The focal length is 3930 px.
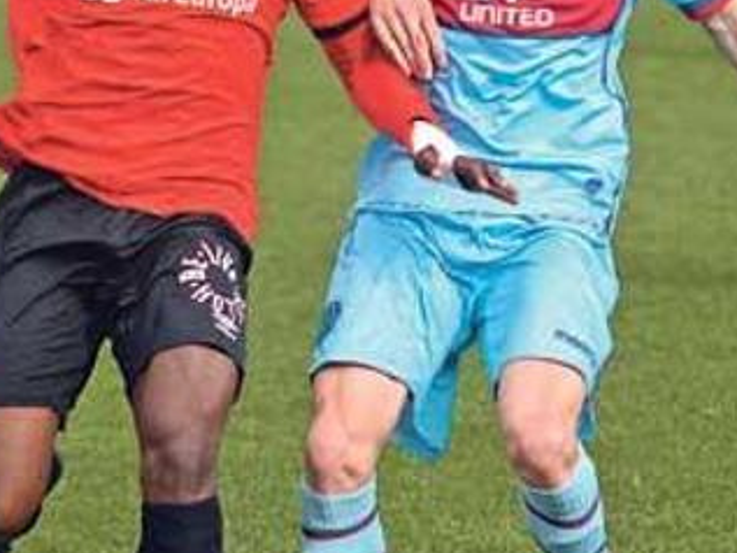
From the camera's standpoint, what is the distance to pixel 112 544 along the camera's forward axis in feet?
29.9

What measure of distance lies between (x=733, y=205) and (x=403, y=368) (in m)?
8.54

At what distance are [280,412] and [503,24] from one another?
12.7 ft

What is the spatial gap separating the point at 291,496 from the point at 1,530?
2.64 meters

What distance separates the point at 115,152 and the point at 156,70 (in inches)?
6.4

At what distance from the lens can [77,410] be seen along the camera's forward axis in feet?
35.9

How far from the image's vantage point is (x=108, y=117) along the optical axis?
7035 mm

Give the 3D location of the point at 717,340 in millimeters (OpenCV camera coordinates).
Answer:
(1073, 197, 12100)

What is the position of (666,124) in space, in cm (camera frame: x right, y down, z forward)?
(139, -71, 1830)

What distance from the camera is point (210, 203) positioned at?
7.06 meters

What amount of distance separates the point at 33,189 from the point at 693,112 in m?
11.8

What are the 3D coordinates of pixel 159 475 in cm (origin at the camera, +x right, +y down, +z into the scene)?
(-36, 34, 679)

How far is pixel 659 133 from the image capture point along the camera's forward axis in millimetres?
17940

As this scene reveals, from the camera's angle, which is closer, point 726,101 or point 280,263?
point 280,263

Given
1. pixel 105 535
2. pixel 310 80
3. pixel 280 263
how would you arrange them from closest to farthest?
1. pixel 105 535
2. pixel 280 263
3. pixel 310 80

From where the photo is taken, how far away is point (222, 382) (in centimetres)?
687

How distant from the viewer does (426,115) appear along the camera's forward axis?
277 inches

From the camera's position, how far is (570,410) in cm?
693

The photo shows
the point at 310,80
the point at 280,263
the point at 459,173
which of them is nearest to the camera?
the point at 459,173

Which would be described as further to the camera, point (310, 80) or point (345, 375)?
point (310, 80)

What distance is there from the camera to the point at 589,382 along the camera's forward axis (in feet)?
23.0

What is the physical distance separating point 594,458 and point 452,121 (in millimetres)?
2977
